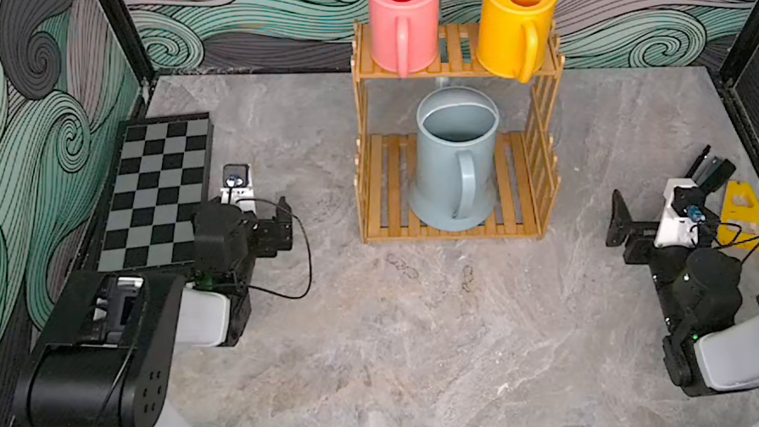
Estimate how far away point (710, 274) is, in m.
0.693
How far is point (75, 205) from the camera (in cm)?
103.2
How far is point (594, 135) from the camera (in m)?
1.141
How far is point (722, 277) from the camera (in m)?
0.691
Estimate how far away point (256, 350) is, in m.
0.885
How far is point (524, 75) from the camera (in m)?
0.788
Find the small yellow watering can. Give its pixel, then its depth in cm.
(516, 3), 75.9 cm
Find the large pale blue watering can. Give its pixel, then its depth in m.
(457, 134), 0.846 m
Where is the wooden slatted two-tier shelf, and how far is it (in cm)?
(528, 171), 105.5 cm
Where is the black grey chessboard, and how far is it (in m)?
(164, 160), 1.054 m
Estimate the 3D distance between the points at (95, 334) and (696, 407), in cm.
74.6
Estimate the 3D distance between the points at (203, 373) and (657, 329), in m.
0.652
